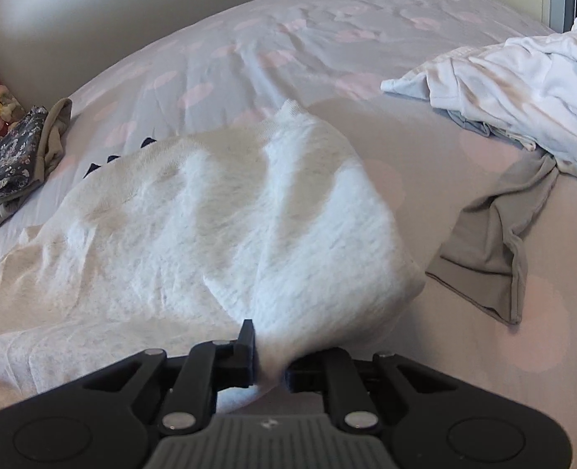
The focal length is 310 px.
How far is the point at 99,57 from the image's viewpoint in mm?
1371

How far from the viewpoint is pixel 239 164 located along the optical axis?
9.36 inches

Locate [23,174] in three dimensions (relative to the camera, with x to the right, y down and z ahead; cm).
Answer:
(-50.4, -12.6, 41.9)

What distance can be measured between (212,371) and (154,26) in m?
1.915

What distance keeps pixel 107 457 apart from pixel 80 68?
2.111 m

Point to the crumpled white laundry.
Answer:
[525,73]

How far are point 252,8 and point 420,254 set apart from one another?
90.3 cm

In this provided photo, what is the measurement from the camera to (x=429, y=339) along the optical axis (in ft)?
0.590

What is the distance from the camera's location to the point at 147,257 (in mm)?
216

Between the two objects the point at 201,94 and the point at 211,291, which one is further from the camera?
the point at 201,94

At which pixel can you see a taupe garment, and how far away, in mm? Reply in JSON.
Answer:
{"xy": [496, 243], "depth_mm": 194}

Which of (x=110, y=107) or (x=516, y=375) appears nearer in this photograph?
(x=516, y=375)

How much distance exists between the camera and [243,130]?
0.898 ft

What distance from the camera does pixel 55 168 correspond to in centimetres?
47.9

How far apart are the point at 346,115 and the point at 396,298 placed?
27.0 centimetres

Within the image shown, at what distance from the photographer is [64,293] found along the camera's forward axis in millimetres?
224

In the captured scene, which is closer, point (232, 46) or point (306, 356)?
point (306, 356)

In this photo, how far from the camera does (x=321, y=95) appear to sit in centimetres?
35.8

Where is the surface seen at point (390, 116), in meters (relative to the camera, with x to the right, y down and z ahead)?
(0.112, -0.130, 0.309)
